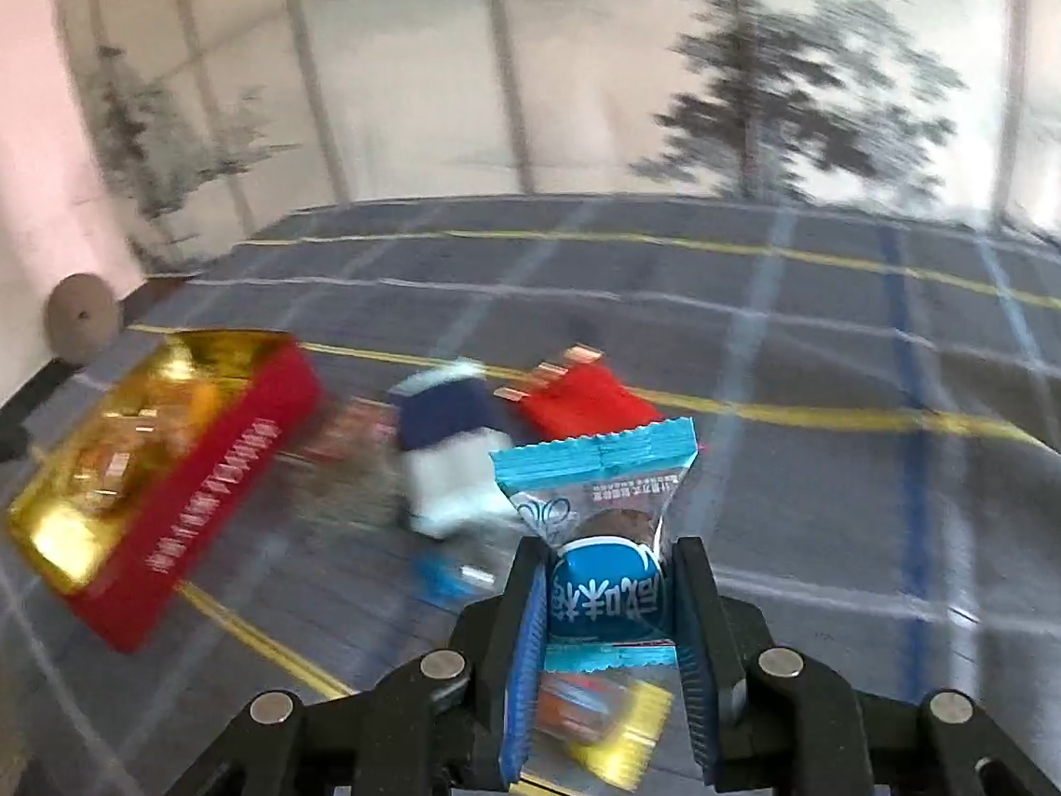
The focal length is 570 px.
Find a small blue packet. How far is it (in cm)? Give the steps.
Position in the image: (594, 497)
Opposite edges: (591, 436), (632, 665)
Span in the image = √((632 − 591)² + (665 − 436)²) = 233 px
Physical span ≈ 4.9 cm
Depth = focal length × physical span ÷ span in the image = 570 × 4.9 ÷ 233 = 12.0 cm
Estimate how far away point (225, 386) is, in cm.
36.6
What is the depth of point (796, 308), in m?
0.398
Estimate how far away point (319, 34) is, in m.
0.997
